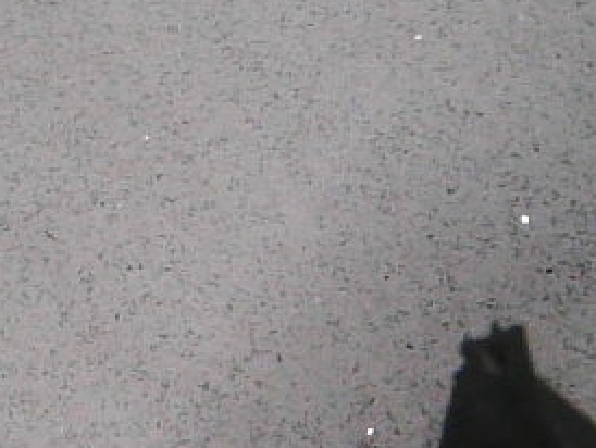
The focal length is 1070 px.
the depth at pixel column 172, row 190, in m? 0.488
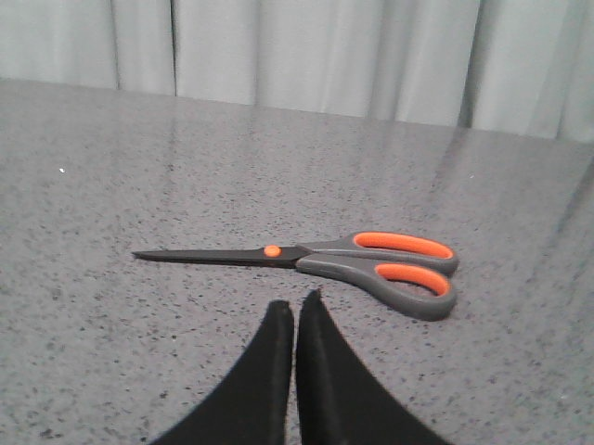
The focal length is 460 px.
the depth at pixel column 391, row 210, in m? 0.374
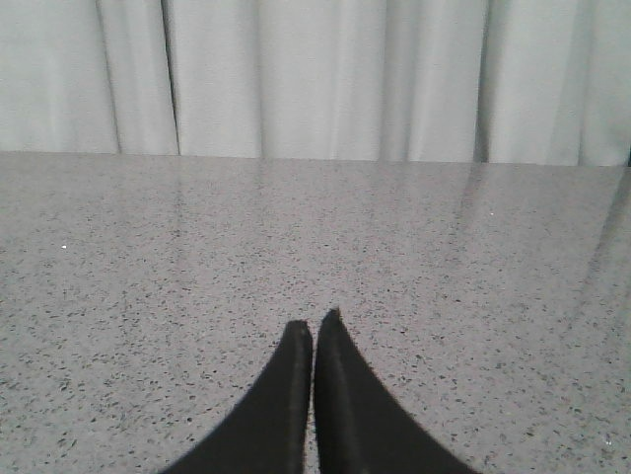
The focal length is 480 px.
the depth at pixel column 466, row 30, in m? 0.597
